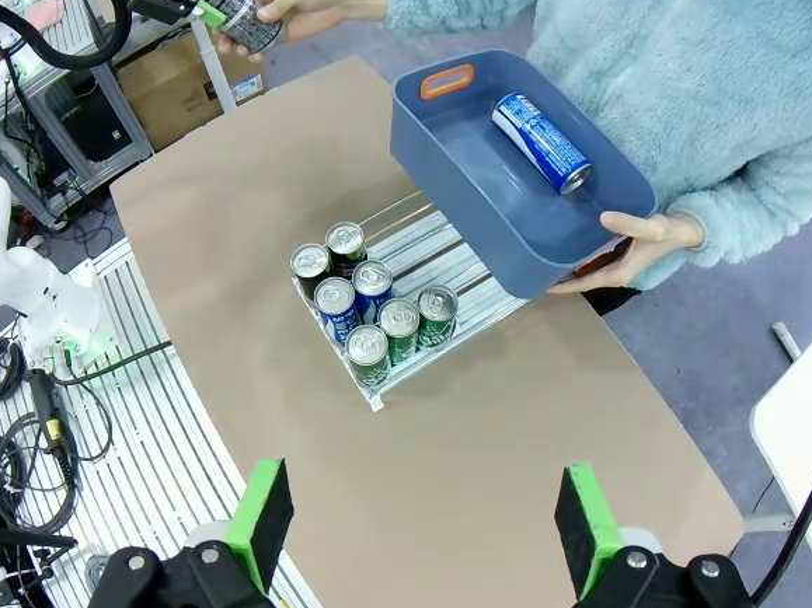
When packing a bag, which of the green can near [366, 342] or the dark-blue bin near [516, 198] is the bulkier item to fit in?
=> the dark-blue bin
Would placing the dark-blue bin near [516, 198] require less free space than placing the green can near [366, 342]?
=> no
